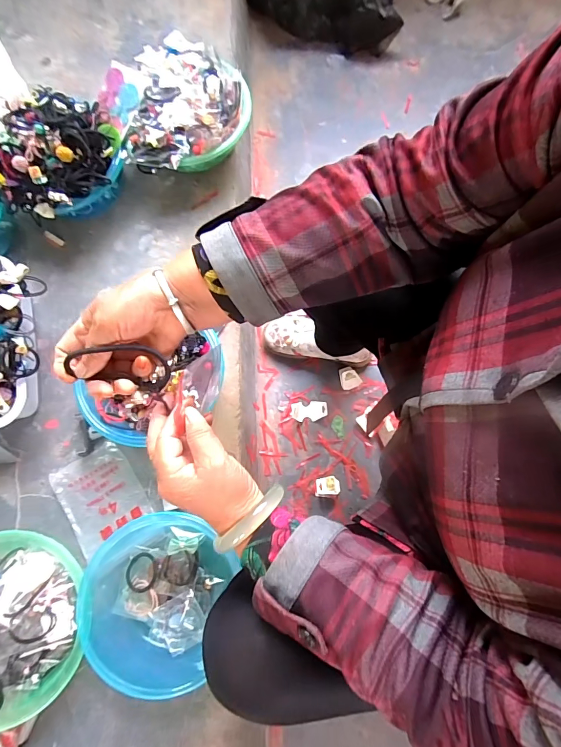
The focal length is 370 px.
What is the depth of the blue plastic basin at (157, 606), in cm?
53.7
